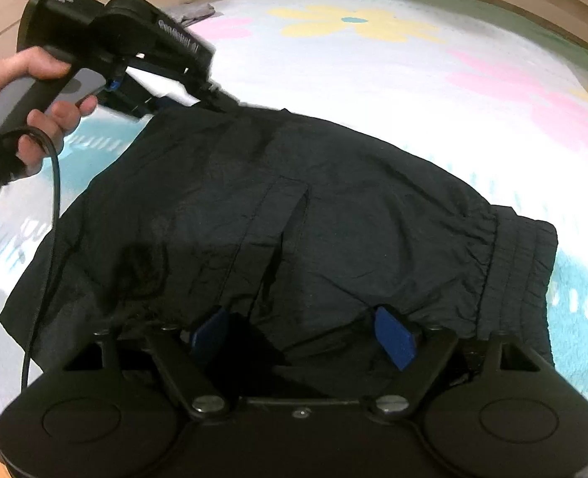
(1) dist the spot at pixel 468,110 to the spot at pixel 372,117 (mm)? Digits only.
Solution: 122
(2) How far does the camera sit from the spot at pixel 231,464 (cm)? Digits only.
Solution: 4.1
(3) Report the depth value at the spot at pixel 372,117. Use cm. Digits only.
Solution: 28.7
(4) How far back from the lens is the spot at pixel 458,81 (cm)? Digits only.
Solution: 33.5
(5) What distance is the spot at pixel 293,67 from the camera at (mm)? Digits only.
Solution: 363
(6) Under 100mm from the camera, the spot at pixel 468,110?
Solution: no
